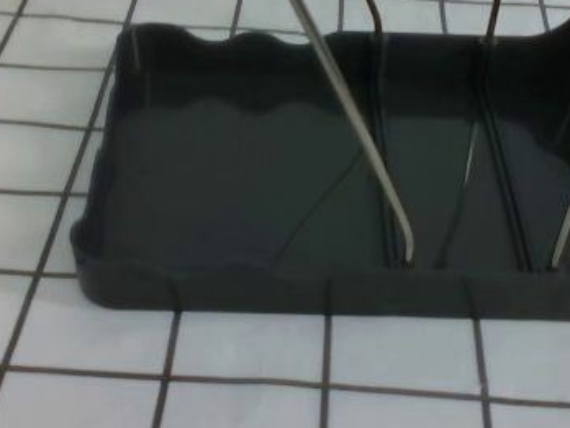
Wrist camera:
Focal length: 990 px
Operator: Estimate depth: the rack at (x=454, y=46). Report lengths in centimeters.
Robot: Roughly 42.9cm
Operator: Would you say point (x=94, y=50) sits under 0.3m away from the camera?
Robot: Nope
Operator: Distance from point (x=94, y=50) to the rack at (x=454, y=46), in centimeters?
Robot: Roughly 15.8cm
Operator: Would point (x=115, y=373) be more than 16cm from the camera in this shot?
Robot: Yep
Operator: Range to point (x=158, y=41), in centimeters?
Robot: Roughly 43.1cm
